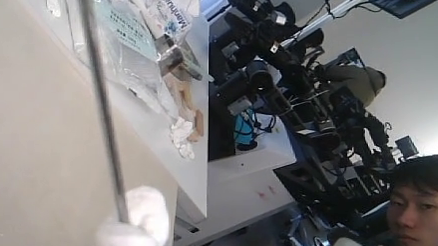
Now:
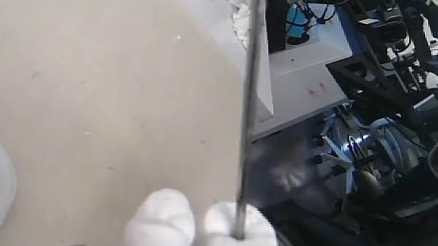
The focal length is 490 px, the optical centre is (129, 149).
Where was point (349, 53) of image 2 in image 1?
[294, 159]
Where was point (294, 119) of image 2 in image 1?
[248, 220]
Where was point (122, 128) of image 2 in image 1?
[39, 230]
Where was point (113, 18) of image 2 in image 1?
[44, 131]
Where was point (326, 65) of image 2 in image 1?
[273, 170]
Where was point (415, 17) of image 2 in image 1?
[356, 127]
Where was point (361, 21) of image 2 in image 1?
[299, 131]
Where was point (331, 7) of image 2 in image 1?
[276, 117]
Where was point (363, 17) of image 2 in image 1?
[301, 128]
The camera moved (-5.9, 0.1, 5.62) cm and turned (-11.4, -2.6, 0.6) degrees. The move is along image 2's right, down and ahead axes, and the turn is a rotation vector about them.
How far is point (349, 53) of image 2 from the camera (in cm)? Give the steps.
Match in image 1: (294, 159)
Lens distortion: small
Without the rotation = (294, 159) rotated by (11.4, 2.6, -0.6) degrees = (322, 58)
Shift in x = 322 − 349 = -27 px
Pixels from centre = 322 − 129 = 193 px
Depth = (focal length × move right − pixels from centre × move ahead) / shift = (490 × (-5.9) − 193 × 5.62) / (-27) = (-2891 − 1084.66) / (-27) = -3975.66 / (-27) = 147.2 cm
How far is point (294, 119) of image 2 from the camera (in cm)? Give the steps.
Match in image 1: (248, 220)
Lens distortion: small
Without the rotation = (248, 220) rotated by (11.4, 2.6, -0.6) degrees = (271, 121)
Shift in x = 271 − 294 = -23 px
Pixels from centre = 271 − 129 = 142 px
Depth = (focal length × move right − pixels from centre × move ahead) / shift = (490 × (-5.9) − 142 × 5.62) / (-23) = (-2891 − 798.04) / (-23) = -3689.04 / (-23) = 160.4 cm
